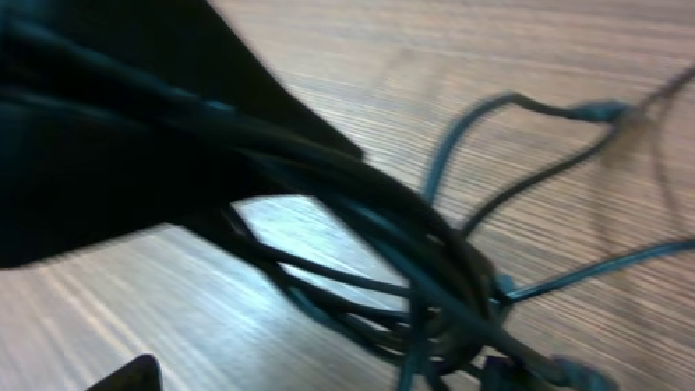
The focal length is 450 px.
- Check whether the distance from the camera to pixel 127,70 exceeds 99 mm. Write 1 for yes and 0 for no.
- 0
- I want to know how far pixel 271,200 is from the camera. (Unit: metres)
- about 0.261 m
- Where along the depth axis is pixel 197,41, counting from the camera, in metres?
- about 0.069 m
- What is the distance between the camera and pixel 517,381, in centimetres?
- about 8.2 cm
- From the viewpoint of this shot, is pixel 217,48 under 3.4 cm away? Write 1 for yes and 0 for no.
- 0
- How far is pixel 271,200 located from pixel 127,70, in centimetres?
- about 20.2 cm
